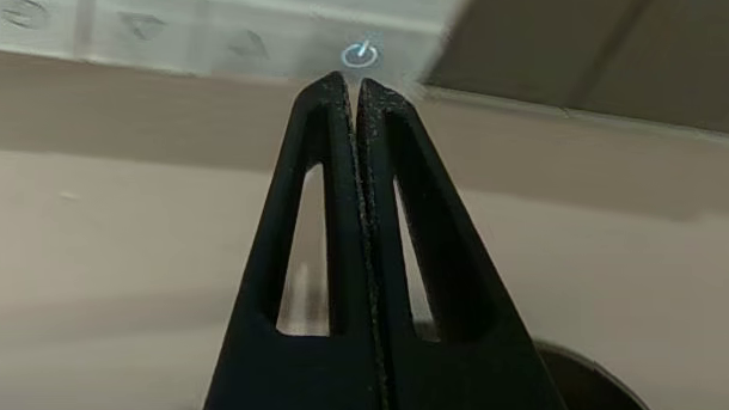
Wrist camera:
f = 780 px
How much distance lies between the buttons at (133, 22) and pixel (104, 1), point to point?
About 0.5 centimeters.
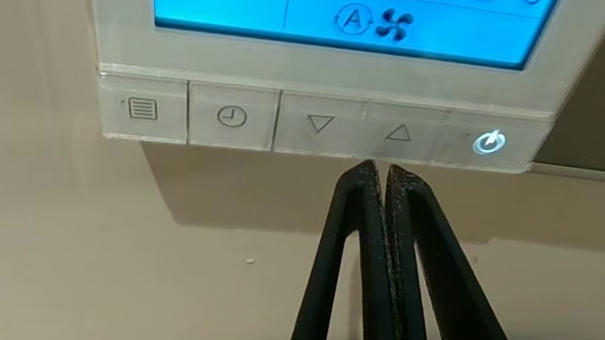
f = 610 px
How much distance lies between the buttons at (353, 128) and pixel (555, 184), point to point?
About 6.9 centimeters.
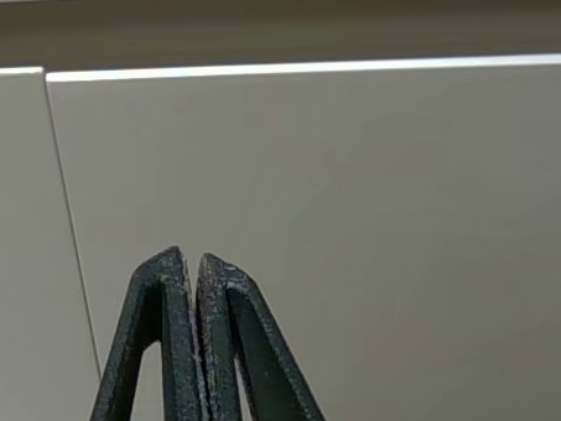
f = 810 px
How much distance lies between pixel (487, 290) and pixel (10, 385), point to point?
About 22.6 centimeters.
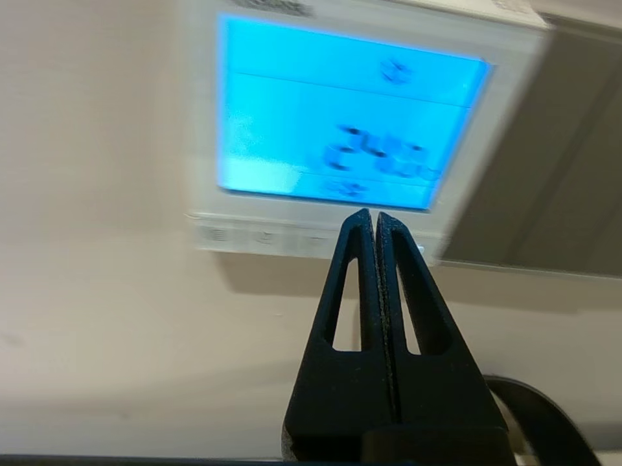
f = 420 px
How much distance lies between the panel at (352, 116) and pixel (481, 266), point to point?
About 8.2 centimeters.
